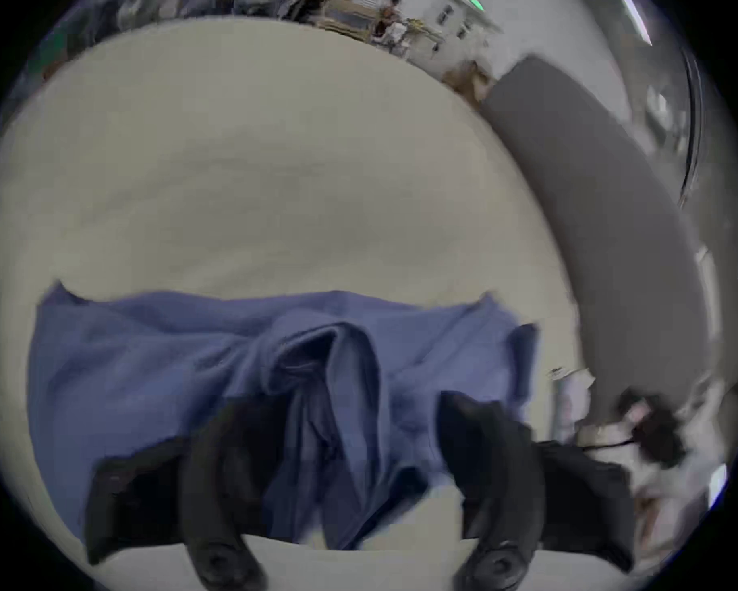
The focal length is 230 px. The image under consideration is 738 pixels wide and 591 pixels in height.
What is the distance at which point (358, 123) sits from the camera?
0.236 metres

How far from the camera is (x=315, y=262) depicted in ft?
0.496

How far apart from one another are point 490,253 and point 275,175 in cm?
28.1

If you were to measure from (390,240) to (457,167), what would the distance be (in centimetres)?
25.7

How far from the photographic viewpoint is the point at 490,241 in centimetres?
30.4

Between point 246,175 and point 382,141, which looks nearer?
point 246,175

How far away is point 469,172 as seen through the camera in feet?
1.162

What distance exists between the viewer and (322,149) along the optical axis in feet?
0.617

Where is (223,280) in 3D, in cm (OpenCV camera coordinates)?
(-8.6, -0.9, 11.8)

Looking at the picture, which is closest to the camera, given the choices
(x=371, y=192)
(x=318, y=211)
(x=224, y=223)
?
(x=224, y=223)

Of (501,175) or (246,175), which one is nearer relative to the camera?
(246,175)

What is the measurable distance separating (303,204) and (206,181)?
0.078 m

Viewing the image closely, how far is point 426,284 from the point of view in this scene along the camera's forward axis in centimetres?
20.2

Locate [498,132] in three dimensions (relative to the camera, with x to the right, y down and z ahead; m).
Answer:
(0.588, -0.734, 0.754)

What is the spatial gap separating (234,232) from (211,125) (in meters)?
0.128

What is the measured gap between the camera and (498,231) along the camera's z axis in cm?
33.6

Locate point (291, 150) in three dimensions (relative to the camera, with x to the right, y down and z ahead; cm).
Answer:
(-6.8, -12.9, 17.0)

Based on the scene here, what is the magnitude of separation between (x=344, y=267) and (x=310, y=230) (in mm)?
36

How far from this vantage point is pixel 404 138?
27.5 cm

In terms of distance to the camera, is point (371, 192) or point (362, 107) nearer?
point (371, 192)

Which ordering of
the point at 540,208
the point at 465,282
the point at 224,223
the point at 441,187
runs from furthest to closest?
the point at 540,208 → the point at 441,187 → the point at 465,282 → the point at 224,223

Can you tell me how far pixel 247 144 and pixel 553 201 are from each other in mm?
883

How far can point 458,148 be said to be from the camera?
1.242 ft
